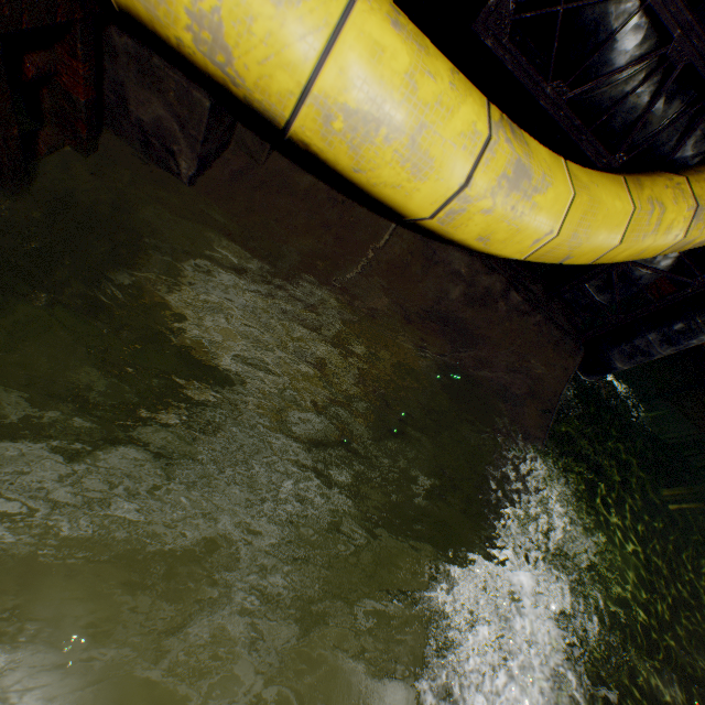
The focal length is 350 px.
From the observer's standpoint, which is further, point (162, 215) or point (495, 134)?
point (162, 215)

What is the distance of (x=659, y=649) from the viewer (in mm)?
9938

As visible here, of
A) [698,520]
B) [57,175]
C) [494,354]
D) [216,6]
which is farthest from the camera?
[698,520]

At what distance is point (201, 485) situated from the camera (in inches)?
48.9

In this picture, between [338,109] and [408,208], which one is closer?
[338,109]

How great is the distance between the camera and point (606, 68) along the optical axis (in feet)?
7.22

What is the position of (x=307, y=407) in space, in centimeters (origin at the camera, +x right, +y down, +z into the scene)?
(-18, 22, 144)

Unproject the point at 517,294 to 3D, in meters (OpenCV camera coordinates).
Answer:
(0.97, -0.34, 2.08)

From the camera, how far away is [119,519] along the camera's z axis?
3.57 feet

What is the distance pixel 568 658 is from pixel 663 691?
3972mm

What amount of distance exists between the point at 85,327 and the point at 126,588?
860mm

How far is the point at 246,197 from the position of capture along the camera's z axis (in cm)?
160

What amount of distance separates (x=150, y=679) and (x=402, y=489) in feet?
3.29

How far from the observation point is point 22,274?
3.72 feet

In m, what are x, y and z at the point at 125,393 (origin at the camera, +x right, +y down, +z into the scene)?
(-0.80, 0.14, 1.23)

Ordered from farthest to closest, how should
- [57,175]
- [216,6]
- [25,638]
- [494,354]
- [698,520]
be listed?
[698,520] → [494,354] → [57,175] → [25,638] → [216,6]

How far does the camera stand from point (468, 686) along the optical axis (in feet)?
19.3

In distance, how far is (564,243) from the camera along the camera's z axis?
1.43 m

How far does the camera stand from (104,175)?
53.3 inches

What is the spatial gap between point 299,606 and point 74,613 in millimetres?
718

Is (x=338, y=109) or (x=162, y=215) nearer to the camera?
(x=338, y=109)

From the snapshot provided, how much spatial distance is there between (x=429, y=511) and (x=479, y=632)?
7288 millimetres

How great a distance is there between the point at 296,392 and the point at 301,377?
0.23 ft
